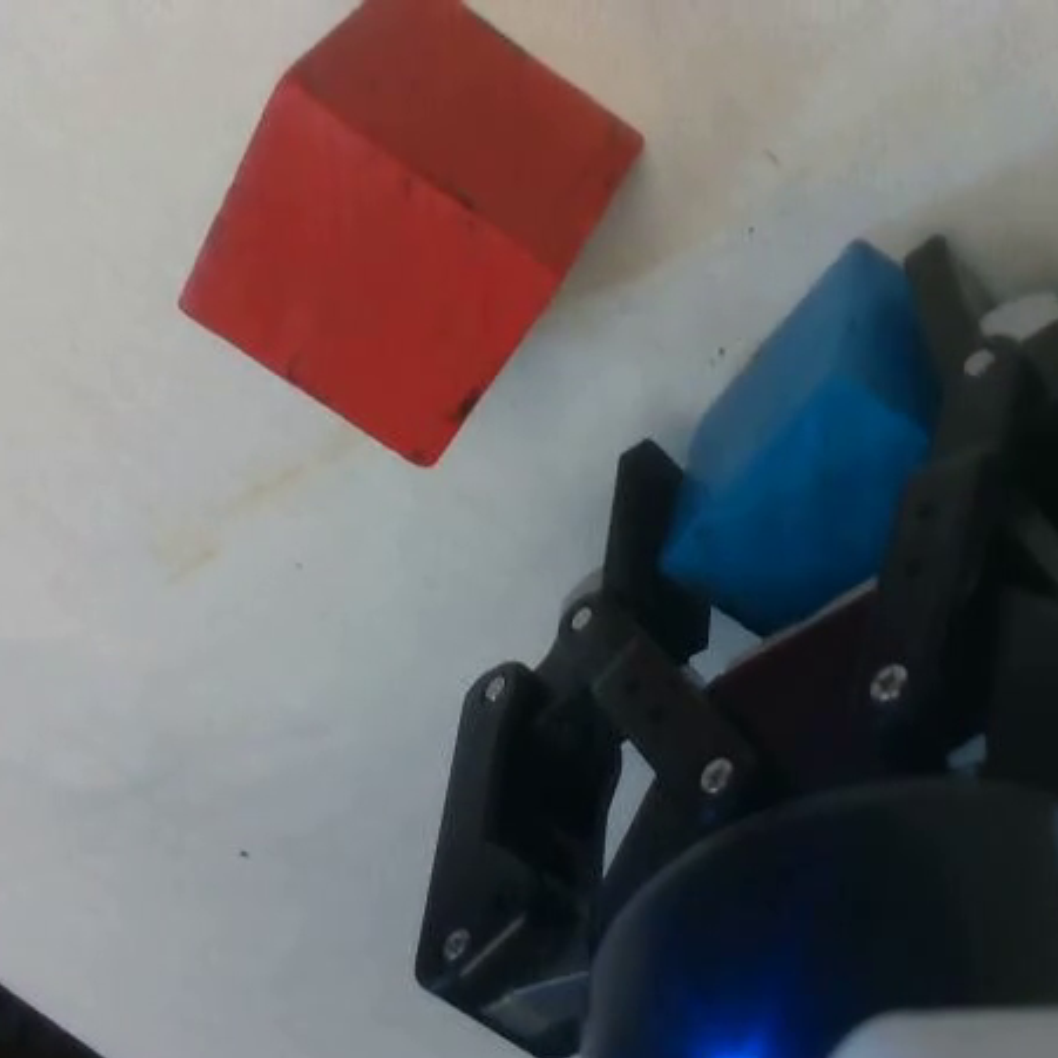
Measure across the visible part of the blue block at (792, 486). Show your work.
Actual span ≈ 6.4 cm
Opposite edges: (739, 619), (885, 258)
Apparent span = √((885 − 739)² + (619 − 258)²) = 389 px
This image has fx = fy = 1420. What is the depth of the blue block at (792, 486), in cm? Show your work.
Distance = focal length × actual span / apparent span = 1420 × 6.4 / 389 = 23.4 cm
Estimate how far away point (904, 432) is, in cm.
20.9
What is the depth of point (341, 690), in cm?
36.7
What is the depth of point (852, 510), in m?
0.22
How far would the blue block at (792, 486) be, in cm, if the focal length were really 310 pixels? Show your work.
Distance = focal length × actual span / apparent span = 310 × 6.4 / 389 = 5.1 cm
